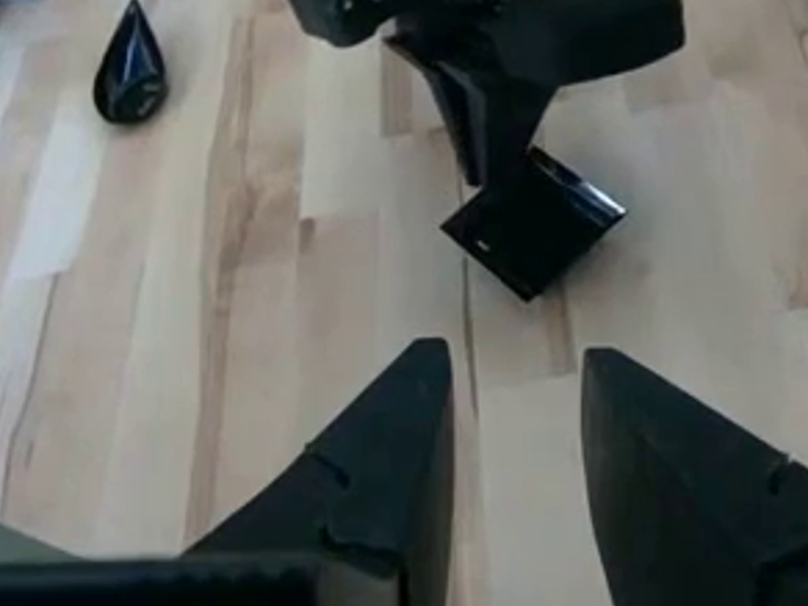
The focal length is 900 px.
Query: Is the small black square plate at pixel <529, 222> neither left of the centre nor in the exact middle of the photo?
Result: Yes.
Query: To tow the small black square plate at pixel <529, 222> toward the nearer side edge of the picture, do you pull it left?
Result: No.
